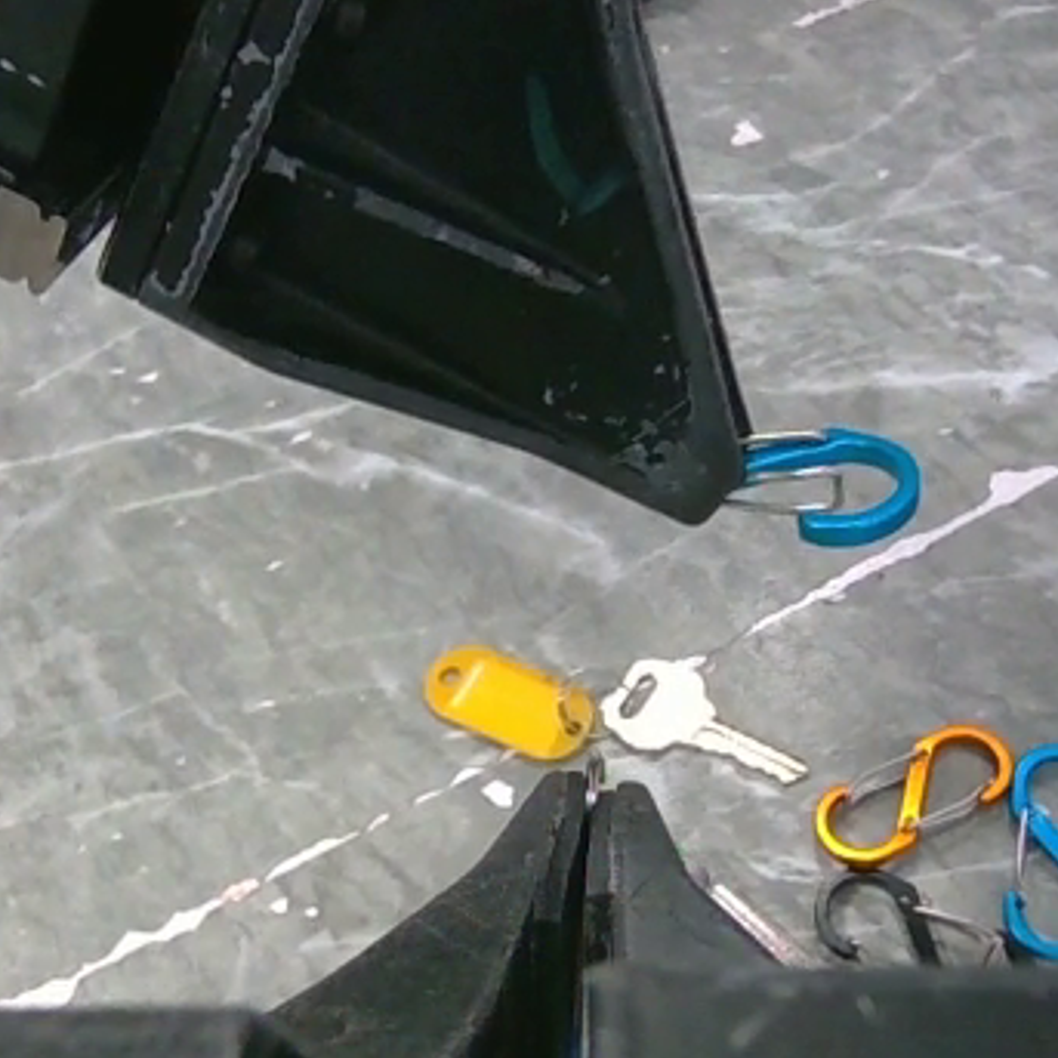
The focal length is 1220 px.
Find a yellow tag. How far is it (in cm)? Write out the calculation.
Location: (479, 692)
Opposite edges: (493, 742), (527, 666)
Apparent size = √((527 - 493)² + (742 - 666)²) = 83 px
True size ≈ 2.2 cm
Depth = focal length · true size / apparent size = 1220 · 2.2 / 83 = 32.3 cm
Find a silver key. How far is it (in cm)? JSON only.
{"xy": [658, 710], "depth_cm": 31.2}
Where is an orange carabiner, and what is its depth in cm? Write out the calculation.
Location: (911, 772)
Opposite edges: (894, 761), (932, 828)
Apparent size = √((932 - 894)² + (828 - 761)²) = 77 px
True size ≈ 1.8 cm
Depth = focal length · true size / apparent size = 1220 · 1.8 / 77 = 28.5 cm
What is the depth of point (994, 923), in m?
0.27
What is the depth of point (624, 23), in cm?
12.9
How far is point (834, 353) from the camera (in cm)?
36.8
